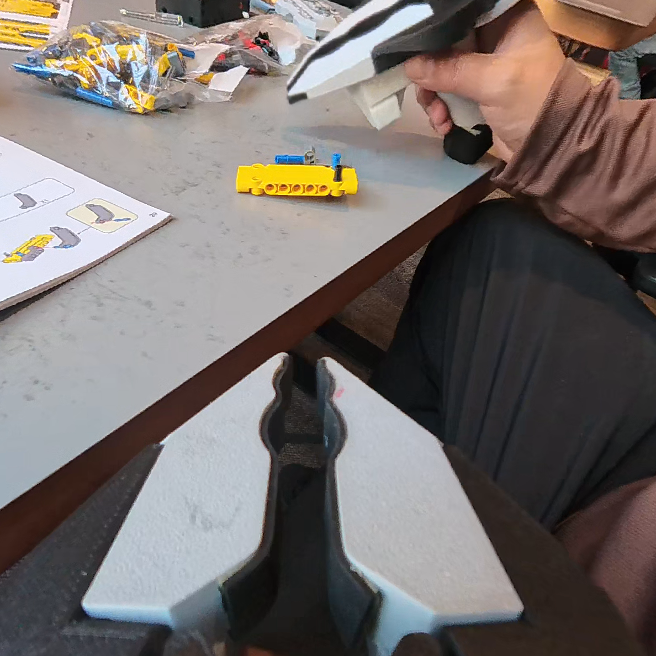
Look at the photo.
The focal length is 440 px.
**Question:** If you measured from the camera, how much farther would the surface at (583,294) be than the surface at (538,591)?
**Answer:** 27.8 centimeters

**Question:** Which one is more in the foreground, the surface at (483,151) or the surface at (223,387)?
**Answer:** The surface at (223,387)

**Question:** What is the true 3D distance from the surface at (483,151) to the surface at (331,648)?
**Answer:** 36.9 centimeters

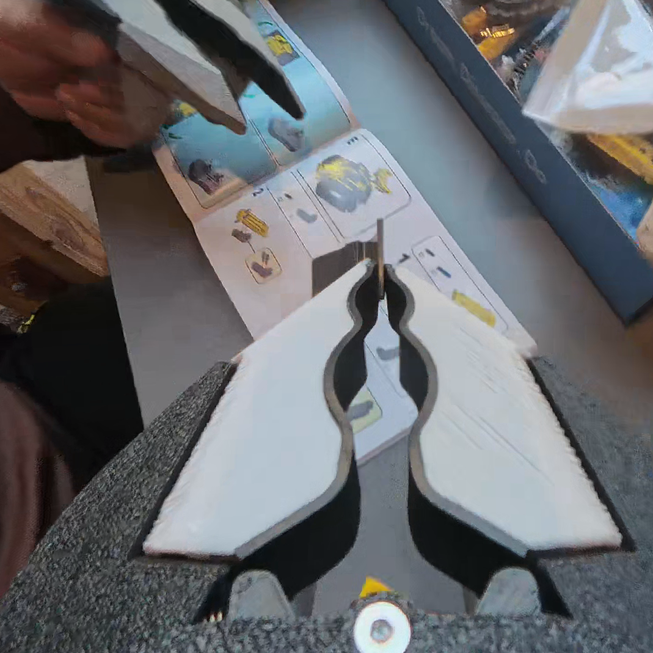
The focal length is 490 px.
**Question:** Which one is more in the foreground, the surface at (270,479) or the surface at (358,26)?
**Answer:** The surface at (270,479)

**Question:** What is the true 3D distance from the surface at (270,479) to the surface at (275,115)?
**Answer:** 30.2 centimeters

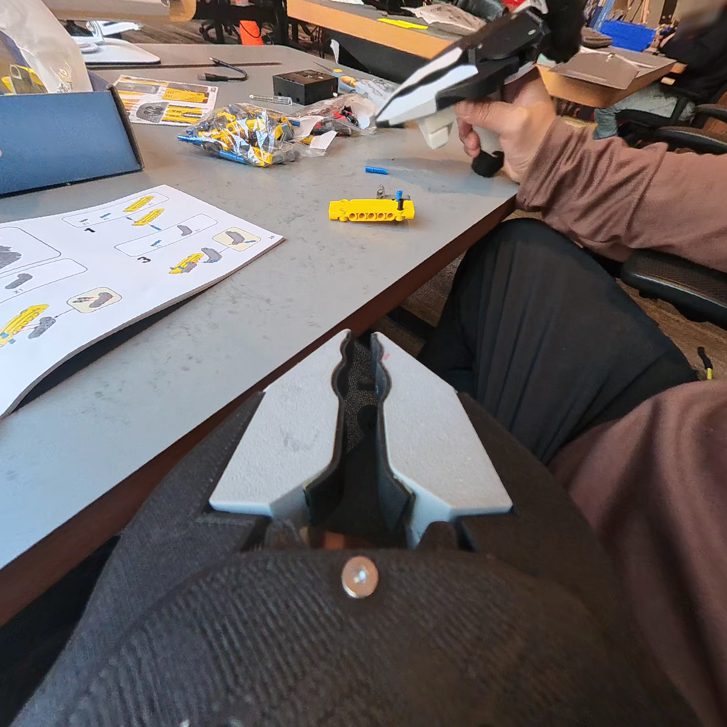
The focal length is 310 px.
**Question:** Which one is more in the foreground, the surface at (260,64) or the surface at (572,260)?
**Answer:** The surface at (572,260)

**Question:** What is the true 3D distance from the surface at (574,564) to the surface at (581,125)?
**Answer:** 76.4 centimeters

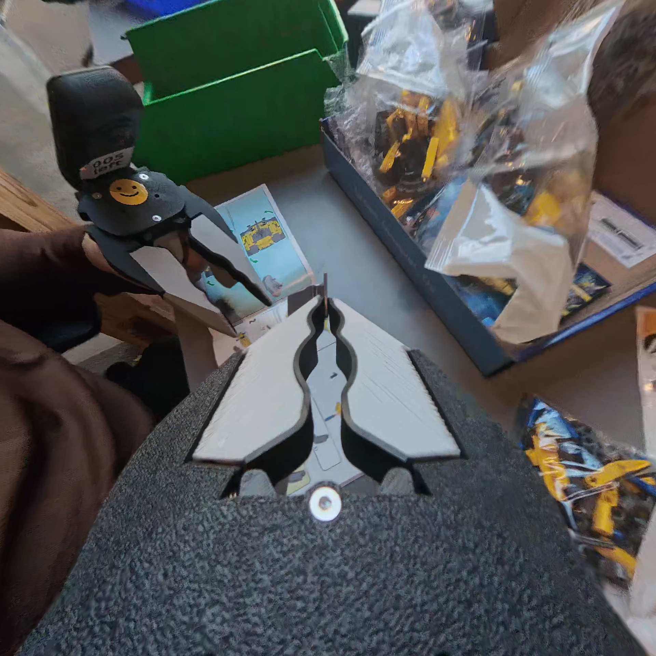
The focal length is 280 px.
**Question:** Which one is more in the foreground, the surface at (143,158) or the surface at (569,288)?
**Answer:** The surface at (569,288)

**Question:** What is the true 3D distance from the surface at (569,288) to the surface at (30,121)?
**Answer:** 341.6 centimeters

